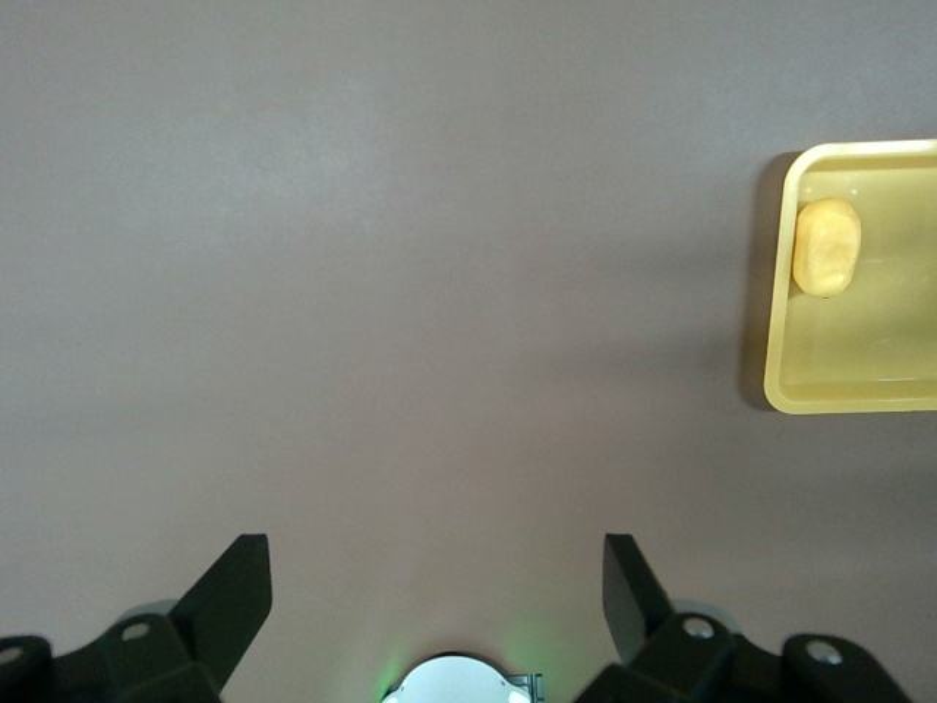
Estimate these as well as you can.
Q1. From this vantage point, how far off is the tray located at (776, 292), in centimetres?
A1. 55.4 cm.

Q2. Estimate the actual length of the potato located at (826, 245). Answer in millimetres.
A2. 90 mm.

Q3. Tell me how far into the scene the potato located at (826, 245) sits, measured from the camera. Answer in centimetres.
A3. 51.7 cm.

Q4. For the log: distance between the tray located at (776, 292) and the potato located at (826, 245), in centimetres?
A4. 6.0 cm.

